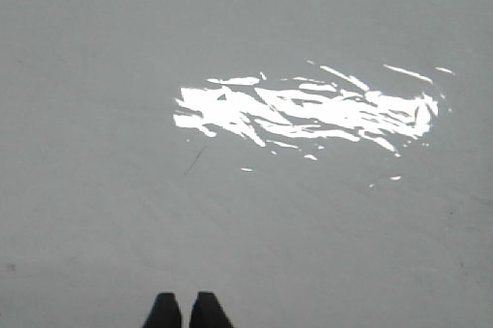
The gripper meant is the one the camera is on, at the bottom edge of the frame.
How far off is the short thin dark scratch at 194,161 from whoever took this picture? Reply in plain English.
The short thin dark scratch at 194,161 lies at roughly 8.4 inches from the camera.
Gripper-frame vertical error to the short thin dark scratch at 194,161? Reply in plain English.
Seen from the wrist camera, the short thin dark scratch at 194,161 sits off the gripper axis vertically, at 0.4 inches up.
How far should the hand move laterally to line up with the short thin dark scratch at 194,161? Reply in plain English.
Relative to the jaws, the side-to-side position of the short thin dark scratch at 194,161 is 0.2 inches right.
